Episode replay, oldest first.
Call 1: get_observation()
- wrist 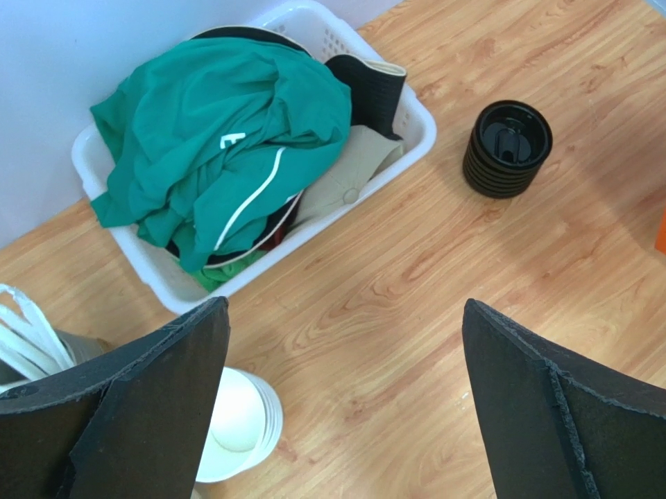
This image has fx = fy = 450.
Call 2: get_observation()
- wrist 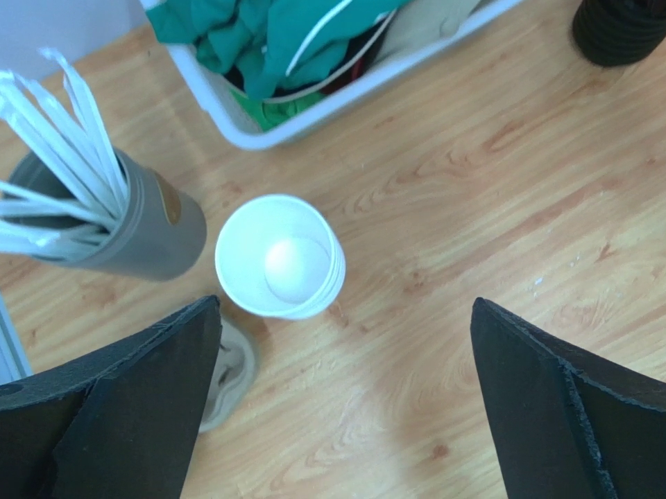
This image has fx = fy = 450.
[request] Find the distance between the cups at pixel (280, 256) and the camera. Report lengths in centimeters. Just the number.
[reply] 41.6
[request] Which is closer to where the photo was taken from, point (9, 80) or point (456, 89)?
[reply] point (9, 80)
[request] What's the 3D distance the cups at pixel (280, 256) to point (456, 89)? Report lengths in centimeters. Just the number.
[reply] 27.4
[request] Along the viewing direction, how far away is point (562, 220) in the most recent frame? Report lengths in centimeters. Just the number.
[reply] 46.3
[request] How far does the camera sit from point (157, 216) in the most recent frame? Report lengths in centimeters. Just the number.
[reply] 39.2
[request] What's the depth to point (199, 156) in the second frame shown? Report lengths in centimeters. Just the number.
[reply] 51.6
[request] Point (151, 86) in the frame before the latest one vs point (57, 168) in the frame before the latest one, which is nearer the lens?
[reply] point (151, 86) in the frame before the latest one
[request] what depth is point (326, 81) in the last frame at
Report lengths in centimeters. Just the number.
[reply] 39.1
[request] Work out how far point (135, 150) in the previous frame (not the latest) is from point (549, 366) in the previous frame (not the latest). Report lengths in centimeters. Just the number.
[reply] 45.5
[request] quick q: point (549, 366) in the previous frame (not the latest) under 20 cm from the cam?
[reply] yes
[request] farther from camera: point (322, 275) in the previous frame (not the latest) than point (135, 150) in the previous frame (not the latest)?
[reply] yes
